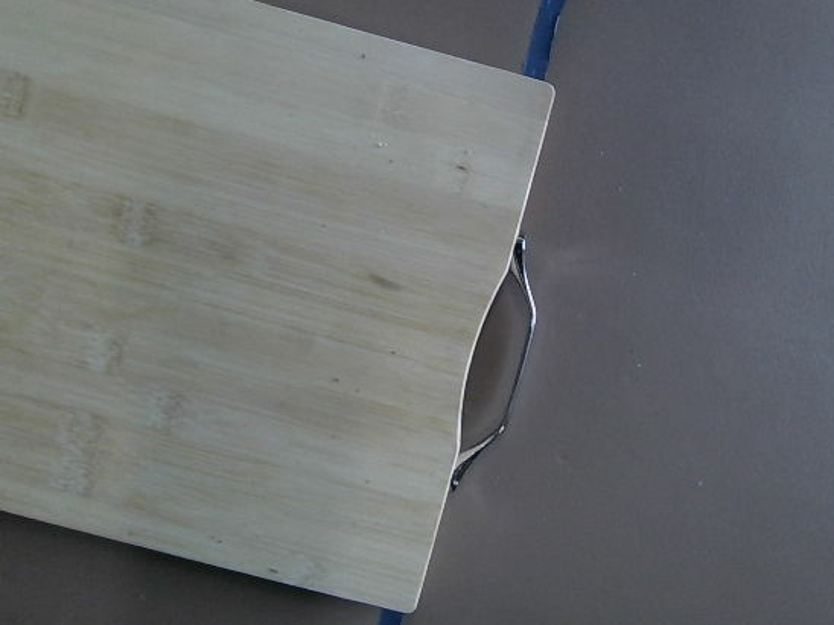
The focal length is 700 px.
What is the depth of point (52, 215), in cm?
29.6
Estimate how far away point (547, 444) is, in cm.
32.3
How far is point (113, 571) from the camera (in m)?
0.323
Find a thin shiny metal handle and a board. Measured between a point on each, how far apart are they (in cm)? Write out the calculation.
Thin shiny metal handle: at (467, 453), depth ≈ 32.0 cm
Board: at (262, 203), depth ≈ 29.8 cm
Difference in the image plane ≈ 14.1 cm
Depth difference = 32.0 - 29.8 = 2.2 cm
Distance = sqrt(difference in the image plane^2 + depth difference^2) = sqrt(14.1^2 + 2.2^2) = 14.3 cm
